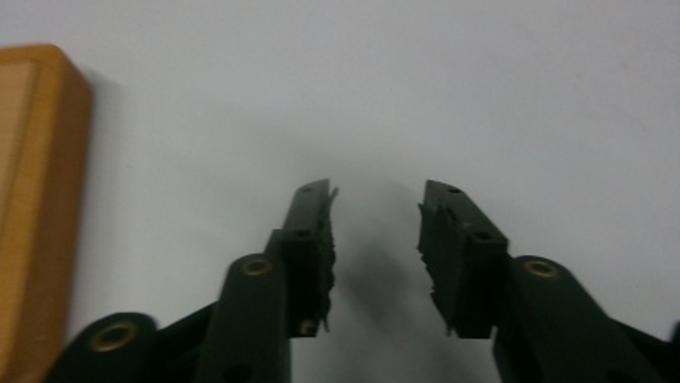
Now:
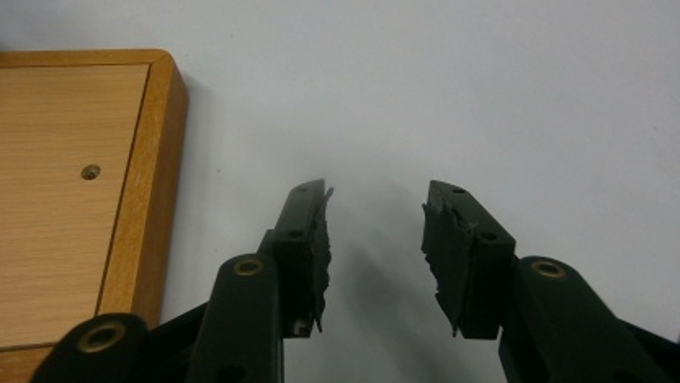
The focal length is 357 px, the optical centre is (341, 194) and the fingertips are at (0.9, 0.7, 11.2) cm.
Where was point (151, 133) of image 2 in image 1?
[38, 133]
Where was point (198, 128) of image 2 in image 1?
[106, 125]
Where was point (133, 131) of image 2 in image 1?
[17, 133]
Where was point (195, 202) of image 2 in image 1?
[104, 201]
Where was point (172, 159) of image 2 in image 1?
[70, 159]
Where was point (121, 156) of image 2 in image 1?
[0, 160]
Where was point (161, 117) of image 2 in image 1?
[50, 115]
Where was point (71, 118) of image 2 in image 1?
out of view
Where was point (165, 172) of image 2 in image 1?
[62, 174]
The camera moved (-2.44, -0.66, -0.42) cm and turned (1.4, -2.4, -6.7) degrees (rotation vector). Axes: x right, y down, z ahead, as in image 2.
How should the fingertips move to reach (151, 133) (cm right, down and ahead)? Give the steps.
Same point in image 1: (38, 133)
Lens distortion: small
Corrected for the turn = (38, 133) rotated by (-1.4, 2.4, 6.7) degrees = (72, 111)
Parallax in x = 72 − 151 = -79 px
Pixels from centre = 72 − 341 = -269 px
Depth = (focal length × move right − pixels from centre × move ahead) ÷ parallax = (357 × (-2.44) − (-269) × (-0.42)) ÷ (-79) = (-871.08 − 112.98) ÷ (-79) = -984.06 ÷ (-79) = 12.5 cm
Right of the camera = (x − centre x) × depth ÷ focal length = (151 − 341) × 12.5 ÷ 357 = -6.7 cm
Down from the camera = (y − centre y) × depth ÷ focal length = (133 − 194) × 12.5 ÷ 357 = -2.1 cm
Offset = (right, down, depth) − fingertips = (-6.7, -2.1, 12.5) − (0.9, 0.7, 11.2) = (-7.6, -2.8, 1.3) cm
Between the fingers? no
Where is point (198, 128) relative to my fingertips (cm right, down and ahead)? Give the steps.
Same point in image 1: (106, 125)
Lens distortion: small
Corrected for the turn = (106, 125) rotated by (-1.4, 2.4, 6.7) degrees = (137, 110)
Parallax in x = 137 − 198 = -61 px
Pixels from centre = 137 − 341 = -204 px
Depth = (focal length × move right − pixels from centre × move ahead) ÷ parallax = (357 × (-2.44) − (-204) × (-0.42)) ÷ (-61) = (-871.08 − 85.68) ÷ (-61) = -956.76 ÷ (-61) = 15.7 cm
Right of the camera = (x − centre x) × depth ÷ focal length = (198 − 341) × 15.7 ÷ 357 = -6.3 cm
Down from the camera = (y − centre y) × depth ÷ focal length = (128 − 194) × 15.7 ÷ 357 = -2.9 cm
Offset = (right, down, depth) − fingertips = (-6.3, -2.9, 15.7) − (0.9, 0.7, 11.2) = (-7.2, -3.6, 4.5) cm
Between the fingers? no
